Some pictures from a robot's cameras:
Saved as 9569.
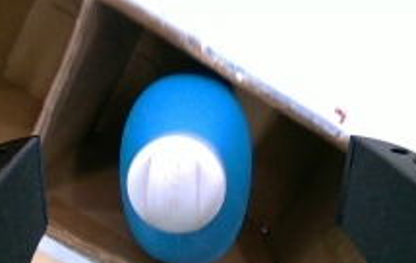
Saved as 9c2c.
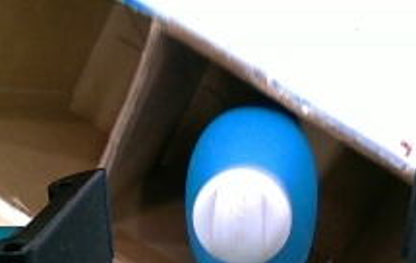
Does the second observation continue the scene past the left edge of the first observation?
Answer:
yes
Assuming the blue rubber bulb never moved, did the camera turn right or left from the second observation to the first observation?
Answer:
right
